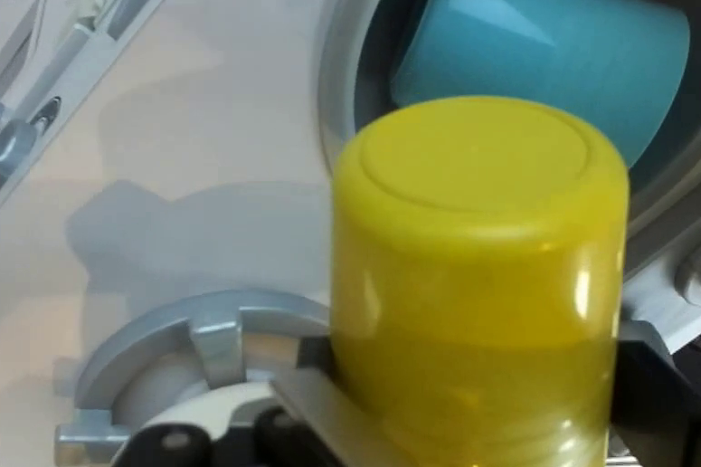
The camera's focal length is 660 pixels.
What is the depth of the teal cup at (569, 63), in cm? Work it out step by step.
True span ≈ 8.8 cm
Opposite edges: (415, 22), (675, 92)
Span in the image = √((675 − 415)² + (92 − 22)²) = 269 px
Depth = focal length × true span ÷ span in the image = 660 × 8.8 ÷ 269 = 21.6 cm
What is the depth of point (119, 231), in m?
0.216
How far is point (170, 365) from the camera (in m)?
0.245
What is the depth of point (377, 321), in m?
0.124
